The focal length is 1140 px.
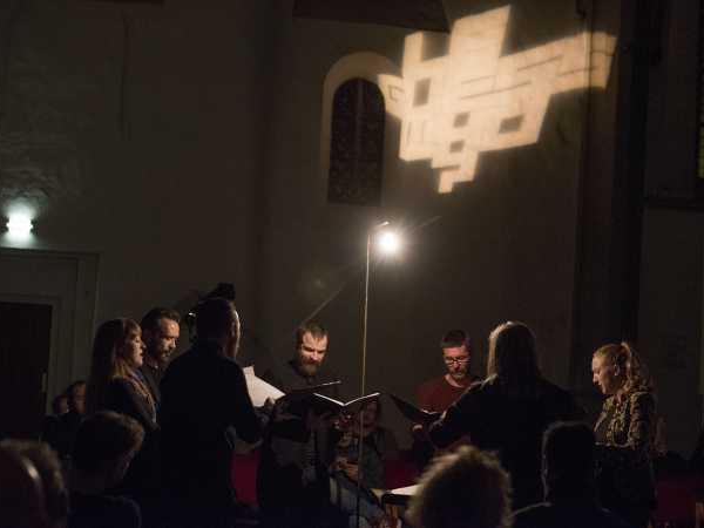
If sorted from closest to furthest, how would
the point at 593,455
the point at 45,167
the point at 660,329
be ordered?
the point at 593,455
the point at 45,167
the point at 660,329

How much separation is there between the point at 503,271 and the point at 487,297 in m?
0.34

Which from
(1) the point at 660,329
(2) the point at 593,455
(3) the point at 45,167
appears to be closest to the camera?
(2) the point at 593,455

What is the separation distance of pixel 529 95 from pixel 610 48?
1015 millimetres

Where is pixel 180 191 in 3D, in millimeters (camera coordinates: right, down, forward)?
(-1901, -798, 12630)

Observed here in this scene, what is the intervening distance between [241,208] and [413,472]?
493cm

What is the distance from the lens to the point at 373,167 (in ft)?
42.8

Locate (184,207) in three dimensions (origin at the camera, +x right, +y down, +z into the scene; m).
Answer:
(-1.85, -0.63, 12.64)

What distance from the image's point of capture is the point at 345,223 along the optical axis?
12687 millimetres

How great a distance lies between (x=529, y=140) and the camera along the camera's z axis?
1264 centimetres

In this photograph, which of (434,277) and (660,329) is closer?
(434,277)

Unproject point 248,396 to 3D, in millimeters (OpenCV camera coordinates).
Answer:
(-487, 619, 5359)

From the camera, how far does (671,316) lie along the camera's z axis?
16.2 meters

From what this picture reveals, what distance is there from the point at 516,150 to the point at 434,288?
178 cm

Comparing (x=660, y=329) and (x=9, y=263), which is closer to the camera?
(x=9, y=263)

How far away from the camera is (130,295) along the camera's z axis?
40.8 ft

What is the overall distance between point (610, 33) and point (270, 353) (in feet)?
16.8

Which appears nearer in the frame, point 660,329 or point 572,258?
point 572,258

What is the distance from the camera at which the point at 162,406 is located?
212 inches

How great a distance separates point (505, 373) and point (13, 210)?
27.3ft

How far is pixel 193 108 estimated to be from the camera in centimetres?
1270

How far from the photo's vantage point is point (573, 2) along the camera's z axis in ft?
41.9

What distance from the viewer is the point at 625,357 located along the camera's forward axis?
5.83 m
